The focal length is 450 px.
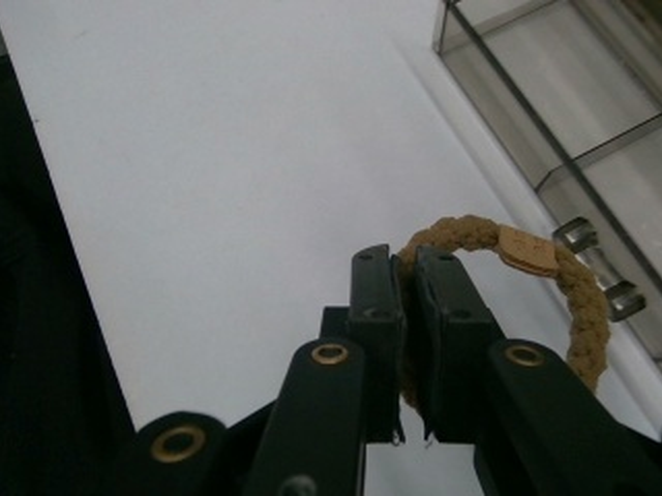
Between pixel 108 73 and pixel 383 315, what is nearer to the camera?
pixel 383 315

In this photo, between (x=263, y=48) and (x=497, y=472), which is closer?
(x=497, y=472)

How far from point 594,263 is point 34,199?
0.31 meters

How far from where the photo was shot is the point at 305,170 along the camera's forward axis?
0.18 metres

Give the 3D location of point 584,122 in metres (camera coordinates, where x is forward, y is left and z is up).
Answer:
(0.177, -0.103, 0.051)

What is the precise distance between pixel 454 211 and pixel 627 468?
5.14 inches

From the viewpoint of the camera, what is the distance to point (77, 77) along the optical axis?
0.20m

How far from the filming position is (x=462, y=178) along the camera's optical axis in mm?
173

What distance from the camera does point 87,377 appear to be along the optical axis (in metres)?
0.24

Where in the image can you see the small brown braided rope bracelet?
(559,271)

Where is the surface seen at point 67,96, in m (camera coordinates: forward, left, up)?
(0.198, 0.113, 0.065)

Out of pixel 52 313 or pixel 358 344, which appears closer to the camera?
pixel 358 344

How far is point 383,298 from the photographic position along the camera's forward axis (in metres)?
0.08

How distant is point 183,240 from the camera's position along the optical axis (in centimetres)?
17.4

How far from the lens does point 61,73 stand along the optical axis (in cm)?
20.2

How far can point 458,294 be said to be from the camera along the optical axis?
8.0cm

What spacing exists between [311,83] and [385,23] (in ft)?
0.15

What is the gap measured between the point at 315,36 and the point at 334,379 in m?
0.18
